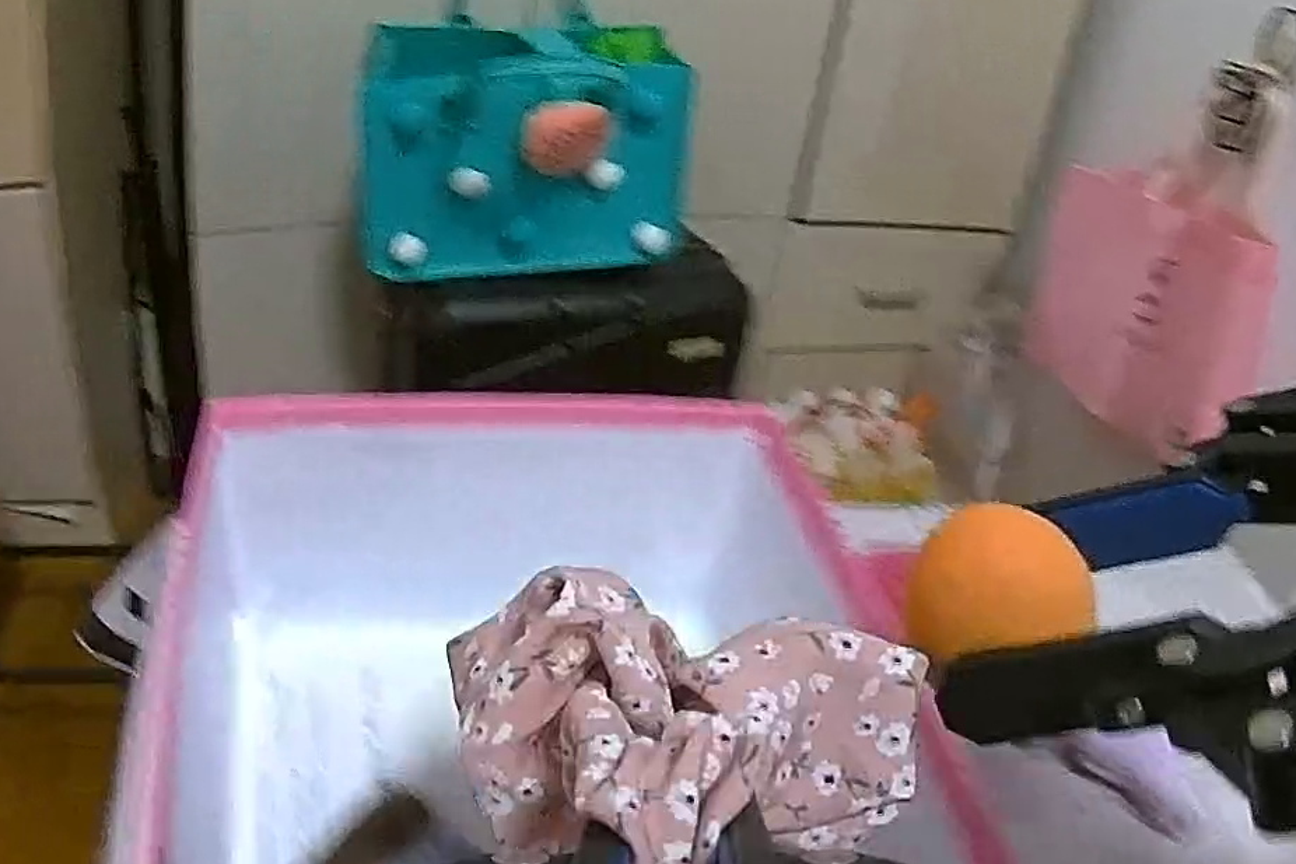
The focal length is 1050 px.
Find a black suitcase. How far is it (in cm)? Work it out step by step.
Position in the image: (571, 326)
Endpoints: (384, 315), (752, 315)
Size in the image = 752 − 384 = 368 px
Real size ≈ 35.7 cm
Distance from the camera = focal length × real size ÷ size in the image = 1050 × 35.7 ÷ 368 = 101.9 cm
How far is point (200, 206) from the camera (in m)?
0.937
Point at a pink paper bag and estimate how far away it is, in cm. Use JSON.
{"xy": [1158, 290], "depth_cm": 100.3}
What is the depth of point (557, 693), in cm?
15.2
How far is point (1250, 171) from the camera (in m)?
0.898
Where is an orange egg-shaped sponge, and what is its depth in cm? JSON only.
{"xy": [1001, 576], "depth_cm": 18.7}
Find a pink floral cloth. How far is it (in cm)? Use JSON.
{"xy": [696, 724], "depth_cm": 14.4}
